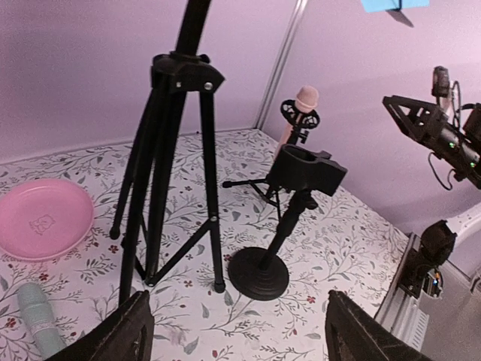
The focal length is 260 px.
The gripper's remaining advance to be level with the pink plate located at (46, 213) is 24 centimetres.
The small black tripod located at (181, 71) is at a depth of 17 centimetres.
The arm's lateral step to align the jaws with the small black tripod located at (181, 71) is 4 centimetres to the left.
To grasp the pink plate located at (46, 213), the jaws have to slide left.
On the wrist cam picture, the small black tripod located at (181, 71) is away from where the fingers aim, vertically, by 8 centimetres up.
